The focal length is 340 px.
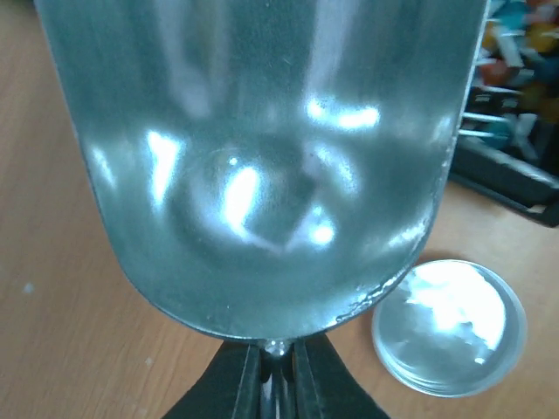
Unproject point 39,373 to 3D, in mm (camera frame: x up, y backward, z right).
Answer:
(-125, -261, -183)

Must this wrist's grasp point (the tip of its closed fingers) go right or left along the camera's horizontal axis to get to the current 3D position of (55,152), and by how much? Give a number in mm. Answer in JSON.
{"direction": "left", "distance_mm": 159}

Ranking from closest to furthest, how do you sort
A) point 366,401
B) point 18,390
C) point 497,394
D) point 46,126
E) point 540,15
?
point 366,401
point 540,15
point 497,394
point 46,126
point 18,390

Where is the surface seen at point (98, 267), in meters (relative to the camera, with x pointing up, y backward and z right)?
(-0.041, -0.246, -0.129)

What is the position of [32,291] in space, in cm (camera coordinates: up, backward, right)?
(-6.1, -25.6, -18.4)

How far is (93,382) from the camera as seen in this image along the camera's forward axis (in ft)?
0.84

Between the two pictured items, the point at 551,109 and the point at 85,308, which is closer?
the point at 551,109

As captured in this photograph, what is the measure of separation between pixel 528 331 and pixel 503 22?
0.18 metres

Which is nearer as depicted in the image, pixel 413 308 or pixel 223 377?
pixel 223 377

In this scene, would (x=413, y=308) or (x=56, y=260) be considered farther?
(x=56, y=260)

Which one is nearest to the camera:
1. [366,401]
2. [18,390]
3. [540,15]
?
[366,401]

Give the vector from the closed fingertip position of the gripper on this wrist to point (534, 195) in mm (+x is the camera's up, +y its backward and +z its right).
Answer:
(42, -72, 127)

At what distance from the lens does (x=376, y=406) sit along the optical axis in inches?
2.06

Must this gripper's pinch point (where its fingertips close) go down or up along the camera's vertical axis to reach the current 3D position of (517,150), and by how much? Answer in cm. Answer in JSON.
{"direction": "up", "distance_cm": 6.8}

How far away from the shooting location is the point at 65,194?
0.24 meters

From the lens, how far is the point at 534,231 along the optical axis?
20.6cm

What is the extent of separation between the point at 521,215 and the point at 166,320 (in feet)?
0.76

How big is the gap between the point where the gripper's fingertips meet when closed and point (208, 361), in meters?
0.17

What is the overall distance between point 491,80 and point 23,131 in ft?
1.02

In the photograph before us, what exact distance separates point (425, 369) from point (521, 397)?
63 millimetres

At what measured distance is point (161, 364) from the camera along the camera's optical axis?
24.6 centimetres

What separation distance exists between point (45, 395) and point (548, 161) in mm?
375

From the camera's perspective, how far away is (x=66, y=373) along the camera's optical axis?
0.846 feet

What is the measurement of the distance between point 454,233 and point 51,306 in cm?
28.9

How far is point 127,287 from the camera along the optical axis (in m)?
0.24

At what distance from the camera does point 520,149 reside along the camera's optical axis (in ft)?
0.62

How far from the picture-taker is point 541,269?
20.7cm
